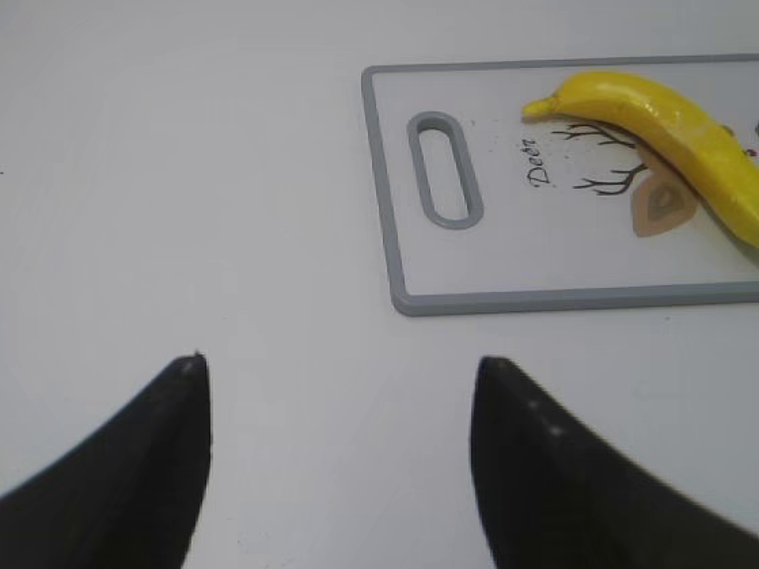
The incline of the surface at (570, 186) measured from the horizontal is 1°.
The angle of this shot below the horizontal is 55°.
